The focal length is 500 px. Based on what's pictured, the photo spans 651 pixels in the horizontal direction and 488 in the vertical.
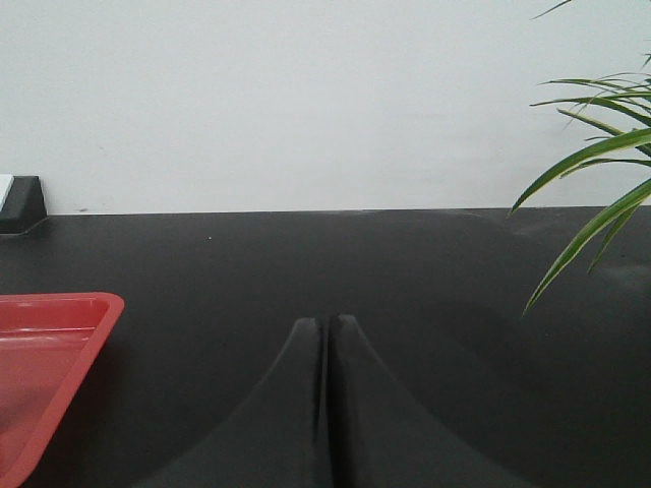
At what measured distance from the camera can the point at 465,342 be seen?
1.606 feet

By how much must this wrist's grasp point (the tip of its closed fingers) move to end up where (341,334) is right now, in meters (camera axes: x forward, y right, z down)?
(-0.013, 0.003, -0.007)

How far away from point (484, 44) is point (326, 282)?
48.6 cm

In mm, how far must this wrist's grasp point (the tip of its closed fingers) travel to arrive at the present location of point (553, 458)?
310

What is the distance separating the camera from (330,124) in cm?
83.5

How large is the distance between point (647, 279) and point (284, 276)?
449 millimetres

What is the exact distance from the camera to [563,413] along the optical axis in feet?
1.30

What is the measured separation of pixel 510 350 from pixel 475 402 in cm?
9.2

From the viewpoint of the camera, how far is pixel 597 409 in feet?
1.31

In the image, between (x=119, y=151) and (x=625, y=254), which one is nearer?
(x=625, y=254)

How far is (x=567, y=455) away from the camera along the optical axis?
353 millimetres

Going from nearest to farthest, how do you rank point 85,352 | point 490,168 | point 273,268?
point 85,352 < point 273,268 < point 490,168

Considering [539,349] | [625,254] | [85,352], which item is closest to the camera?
[85,352]

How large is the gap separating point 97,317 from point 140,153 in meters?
0.40

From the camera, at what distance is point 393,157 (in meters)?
0.86

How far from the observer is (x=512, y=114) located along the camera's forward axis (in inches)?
33.75

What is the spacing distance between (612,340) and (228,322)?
1.246ft

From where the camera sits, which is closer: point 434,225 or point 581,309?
point 581,309

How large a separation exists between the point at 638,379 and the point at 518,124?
0.53m

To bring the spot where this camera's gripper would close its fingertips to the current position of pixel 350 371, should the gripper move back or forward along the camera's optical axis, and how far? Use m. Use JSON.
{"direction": "back", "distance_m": 0.030}

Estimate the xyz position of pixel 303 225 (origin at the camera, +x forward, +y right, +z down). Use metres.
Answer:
(0.802, -0.034, -0.004)

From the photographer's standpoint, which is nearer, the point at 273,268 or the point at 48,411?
the point at 48,411

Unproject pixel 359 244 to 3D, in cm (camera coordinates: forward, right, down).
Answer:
(72.6, 5.0, 2.4)

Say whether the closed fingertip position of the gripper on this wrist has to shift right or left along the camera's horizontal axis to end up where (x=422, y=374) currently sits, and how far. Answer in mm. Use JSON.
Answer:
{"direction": "right", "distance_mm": 85}

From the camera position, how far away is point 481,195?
90.4 cm

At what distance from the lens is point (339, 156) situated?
855 mm

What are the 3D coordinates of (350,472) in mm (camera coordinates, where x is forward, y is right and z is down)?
(69, 3, 33)
